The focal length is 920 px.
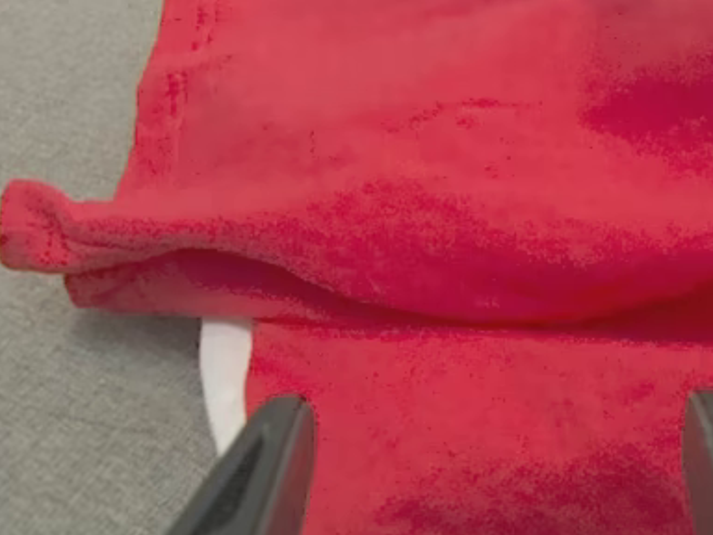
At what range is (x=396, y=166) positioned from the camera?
155 mm

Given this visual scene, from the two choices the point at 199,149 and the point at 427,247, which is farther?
the point at 199,149

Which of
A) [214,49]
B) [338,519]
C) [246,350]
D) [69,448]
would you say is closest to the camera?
[338,519]

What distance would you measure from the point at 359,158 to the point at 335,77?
0.04 m

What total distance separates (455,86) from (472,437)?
67 millimetres

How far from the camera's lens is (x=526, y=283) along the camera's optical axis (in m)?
0.14

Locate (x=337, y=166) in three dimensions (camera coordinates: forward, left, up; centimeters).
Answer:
(16.2, 0.3, 1.7)

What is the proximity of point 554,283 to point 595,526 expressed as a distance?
38mm

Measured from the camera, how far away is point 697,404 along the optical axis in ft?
0.32

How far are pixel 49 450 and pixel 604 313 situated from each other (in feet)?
0.40

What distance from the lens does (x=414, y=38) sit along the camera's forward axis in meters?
0.19

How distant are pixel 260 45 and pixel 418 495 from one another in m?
0.13

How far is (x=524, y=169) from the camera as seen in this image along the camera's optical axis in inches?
5.93

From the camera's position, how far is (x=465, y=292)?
5.75 inches

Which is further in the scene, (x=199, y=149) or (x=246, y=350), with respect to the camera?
(x=199, y=149)

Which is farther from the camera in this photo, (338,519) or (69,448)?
(69,448)

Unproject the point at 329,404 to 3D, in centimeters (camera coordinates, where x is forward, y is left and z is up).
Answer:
(15.0, 0.4, -2.2)

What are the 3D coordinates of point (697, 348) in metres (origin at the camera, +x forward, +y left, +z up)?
(0.128, -0.050, -0.012)

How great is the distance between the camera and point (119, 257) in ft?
0.61

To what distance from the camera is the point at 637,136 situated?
150mm

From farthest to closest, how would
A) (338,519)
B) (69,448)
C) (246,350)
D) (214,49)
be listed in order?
(214,49)
(69,448)
(246,350)
(338,519)

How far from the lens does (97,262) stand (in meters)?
0.19

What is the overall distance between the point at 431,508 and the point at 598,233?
0.05m
